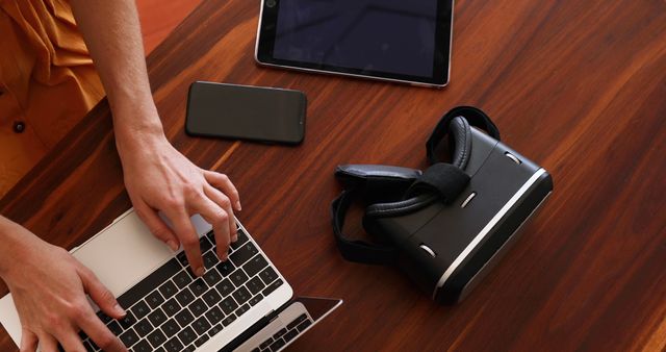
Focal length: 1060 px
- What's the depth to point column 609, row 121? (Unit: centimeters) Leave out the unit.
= 130
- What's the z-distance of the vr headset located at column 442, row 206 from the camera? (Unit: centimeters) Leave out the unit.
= 118
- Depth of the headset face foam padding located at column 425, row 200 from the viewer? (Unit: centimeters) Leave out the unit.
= 118
